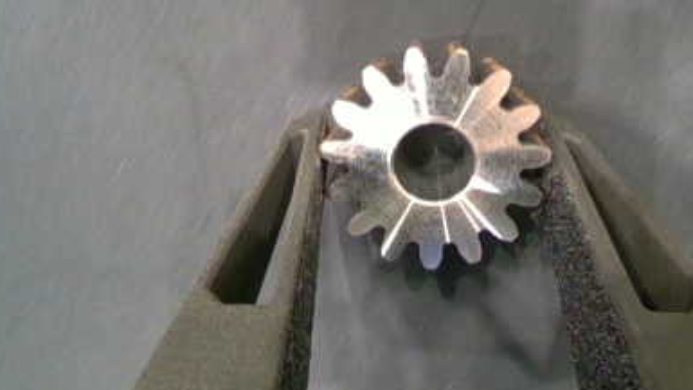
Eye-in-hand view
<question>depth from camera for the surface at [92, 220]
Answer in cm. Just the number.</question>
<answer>14.8</answer>
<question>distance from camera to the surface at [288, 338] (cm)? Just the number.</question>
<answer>7.4</answer>
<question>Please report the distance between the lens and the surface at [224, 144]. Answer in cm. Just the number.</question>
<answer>13.7</answer>
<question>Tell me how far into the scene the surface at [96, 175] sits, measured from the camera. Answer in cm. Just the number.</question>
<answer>14.4</answer>
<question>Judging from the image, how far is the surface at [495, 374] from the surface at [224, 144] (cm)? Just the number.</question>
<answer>8.7</answer>
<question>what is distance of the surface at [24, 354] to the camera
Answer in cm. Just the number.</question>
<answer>16.3</answer>
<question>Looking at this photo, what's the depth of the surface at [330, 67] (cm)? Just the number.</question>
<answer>12.8</answer>
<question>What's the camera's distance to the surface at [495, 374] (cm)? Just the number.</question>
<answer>14.7</answer>
